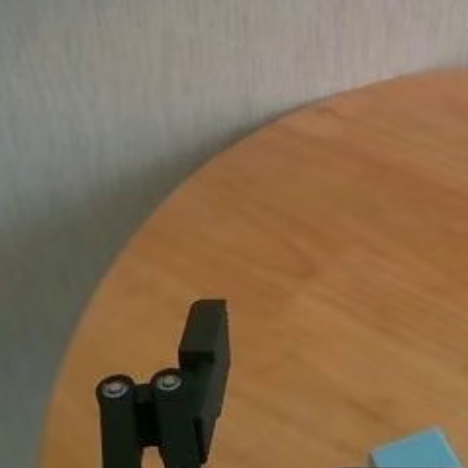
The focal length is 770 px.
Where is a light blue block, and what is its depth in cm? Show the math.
Pixel: (423, 453)
Edges: (379, 446), (451, 449)
Size in the image = √((451 - 379)² + (449 - 446)²) = 72 px
Physical size ≈ 2.8 cm
Distance = focal length × physical size / size in the image = 770 × 2.8 / 72 = 29.9 cm
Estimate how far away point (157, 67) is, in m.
0.488
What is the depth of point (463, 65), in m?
0.623
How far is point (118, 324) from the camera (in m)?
0.386
